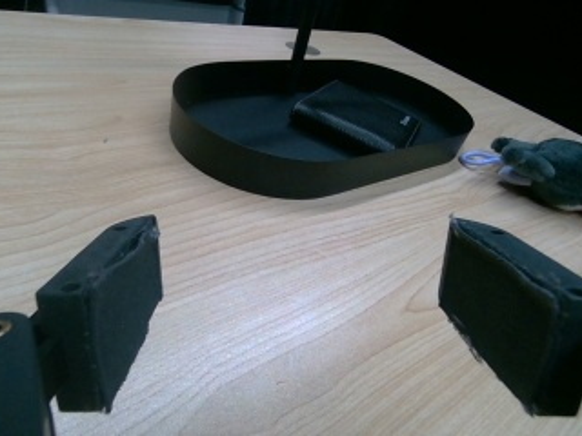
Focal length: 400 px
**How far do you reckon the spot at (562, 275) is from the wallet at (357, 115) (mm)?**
286mm.

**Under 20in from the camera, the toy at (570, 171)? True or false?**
True.

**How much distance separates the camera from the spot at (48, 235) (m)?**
0.183m.

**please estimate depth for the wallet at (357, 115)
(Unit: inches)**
13.5in.

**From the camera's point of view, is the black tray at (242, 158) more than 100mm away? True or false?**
True.

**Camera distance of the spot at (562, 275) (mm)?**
73mm.

